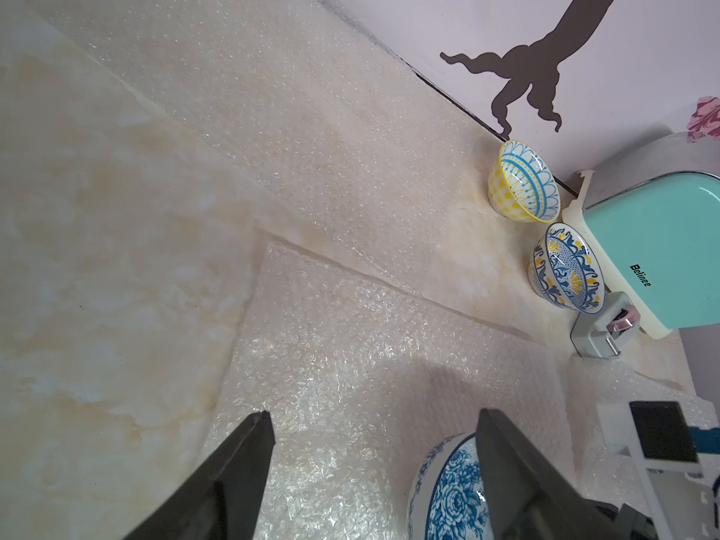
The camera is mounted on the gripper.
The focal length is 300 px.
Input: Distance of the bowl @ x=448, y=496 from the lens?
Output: That's 8.3 inches.
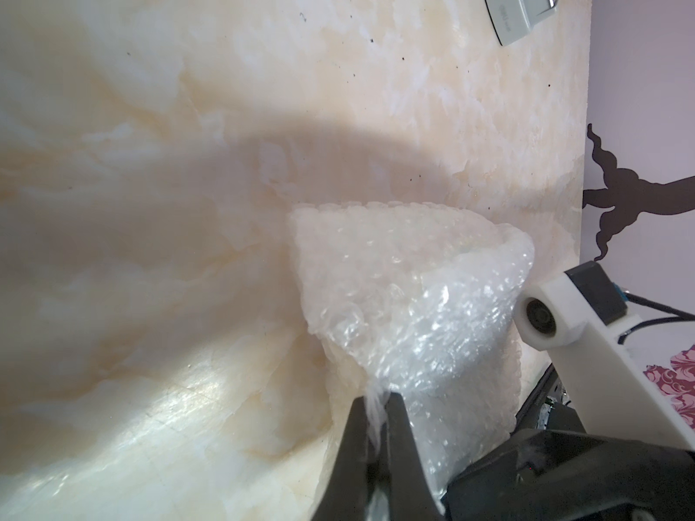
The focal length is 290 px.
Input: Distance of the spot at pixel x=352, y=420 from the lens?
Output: That's 3.2 inches.
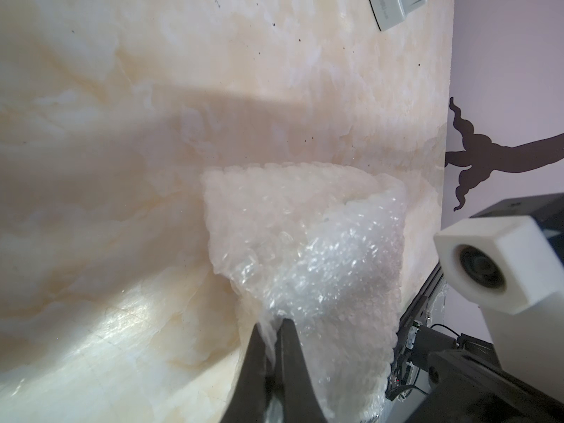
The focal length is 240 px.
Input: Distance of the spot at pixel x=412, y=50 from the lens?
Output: That's 13.4 inches.
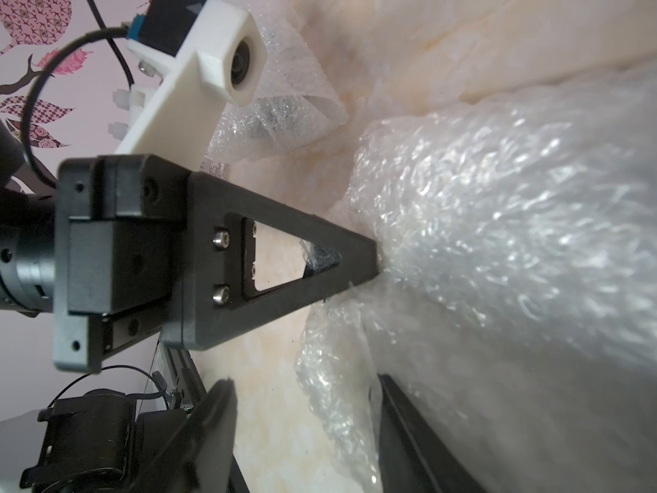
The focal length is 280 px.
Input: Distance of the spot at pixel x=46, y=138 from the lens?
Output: That's 16.7 inches.
